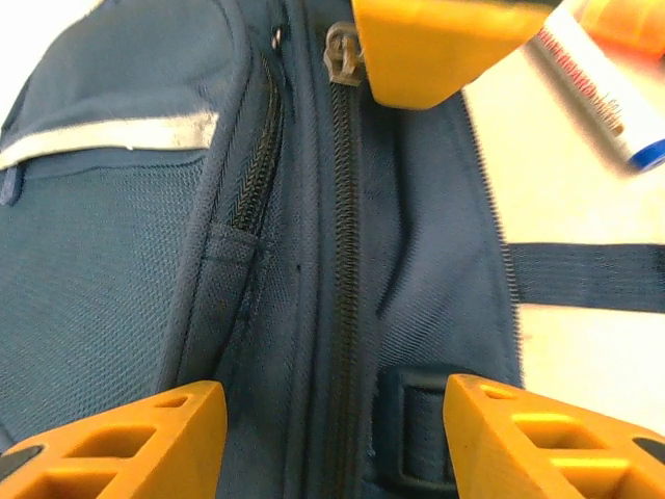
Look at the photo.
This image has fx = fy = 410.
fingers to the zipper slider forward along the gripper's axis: 0.04 m
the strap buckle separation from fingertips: 0.03 m
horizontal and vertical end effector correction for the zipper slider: Right 0.00 m, up 0.07 m
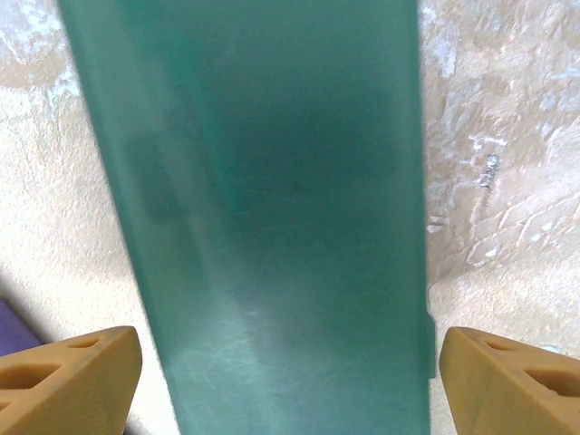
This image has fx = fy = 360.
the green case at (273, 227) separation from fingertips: 0.03 m
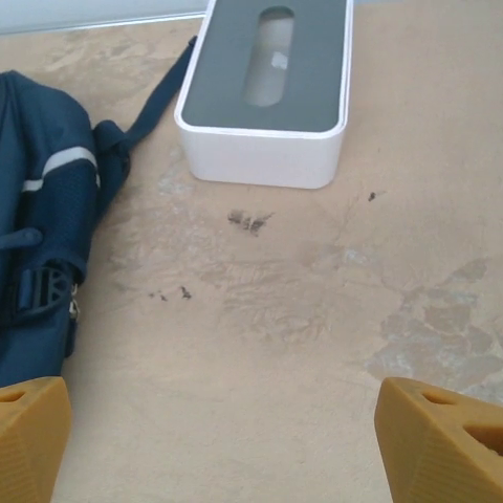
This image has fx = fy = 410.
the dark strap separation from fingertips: 0.35 m
